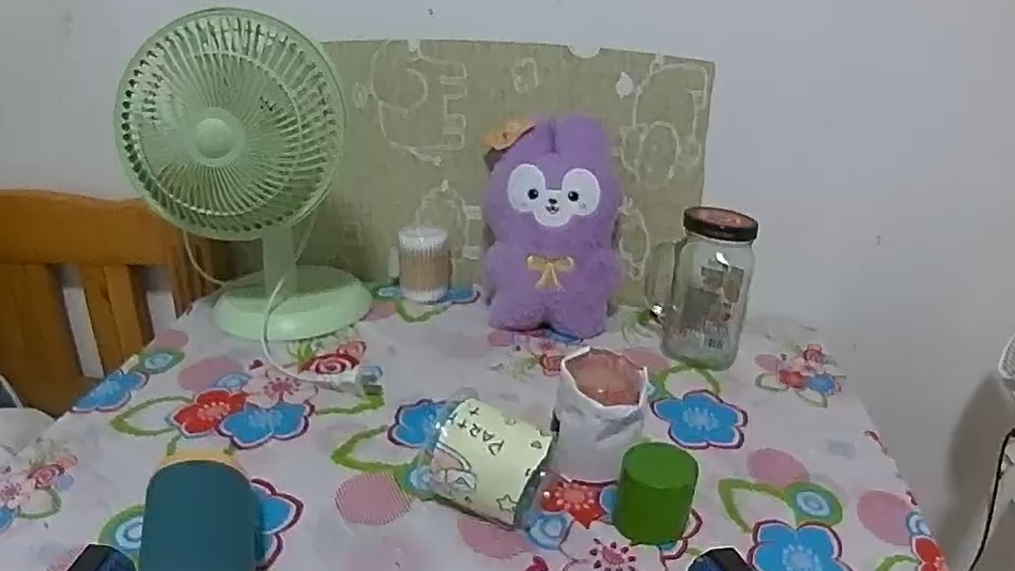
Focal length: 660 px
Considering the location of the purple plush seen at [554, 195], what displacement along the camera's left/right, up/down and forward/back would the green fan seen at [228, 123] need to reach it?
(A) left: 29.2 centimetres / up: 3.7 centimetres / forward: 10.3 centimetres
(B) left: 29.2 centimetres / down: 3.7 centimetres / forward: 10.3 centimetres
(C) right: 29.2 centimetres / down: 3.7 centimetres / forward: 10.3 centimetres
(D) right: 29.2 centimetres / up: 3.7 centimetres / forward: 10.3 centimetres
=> (C)
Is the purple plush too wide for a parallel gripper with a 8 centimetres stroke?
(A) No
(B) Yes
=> (B)
